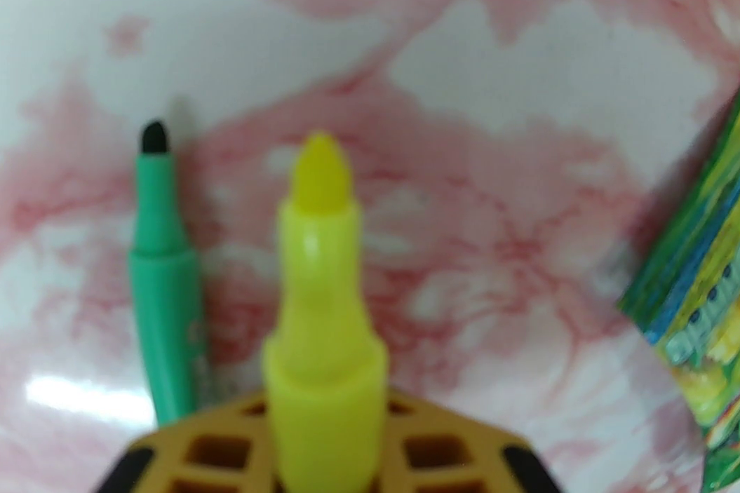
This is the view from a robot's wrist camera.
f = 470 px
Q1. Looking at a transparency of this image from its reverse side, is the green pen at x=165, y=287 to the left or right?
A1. Right

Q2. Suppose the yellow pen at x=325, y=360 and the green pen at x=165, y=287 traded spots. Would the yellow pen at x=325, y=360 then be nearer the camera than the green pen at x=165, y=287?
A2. No

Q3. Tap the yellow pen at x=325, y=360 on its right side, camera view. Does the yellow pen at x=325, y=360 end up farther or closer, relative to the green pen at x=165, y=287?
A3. Closer

